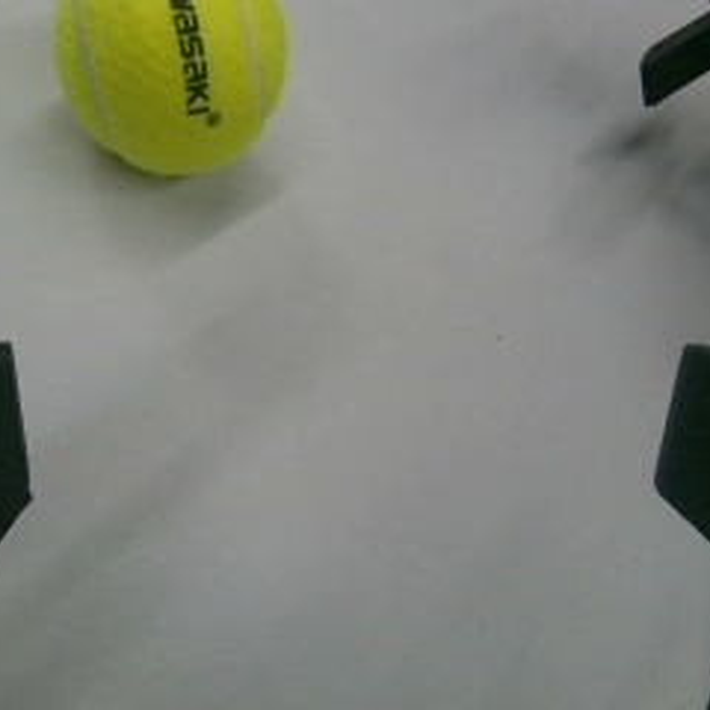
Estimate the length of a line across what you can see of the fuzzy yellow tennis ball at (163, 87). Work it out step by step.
Real size ≈ 5.8 cm
Edge pixels: (63, 87), (279, 87)
Size in pixels = 279 − 63 = 216 px
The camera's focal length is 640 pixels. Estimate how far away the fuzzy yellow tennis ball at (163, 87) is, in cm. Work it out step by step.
Distance = focal length × real size / size in pixels = 640 × 5.8 / 216 = 17.2 cm
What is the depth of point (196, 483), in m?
0.168
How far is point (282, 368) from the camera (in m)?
0.192
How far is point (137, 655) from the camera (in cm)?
14.7
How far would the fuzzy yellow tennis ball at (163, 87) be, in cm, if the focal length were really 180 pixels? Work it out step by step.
Distance = focal length × real size / size in pixels = 180 × 5.8 / 216 = 4.8 cm
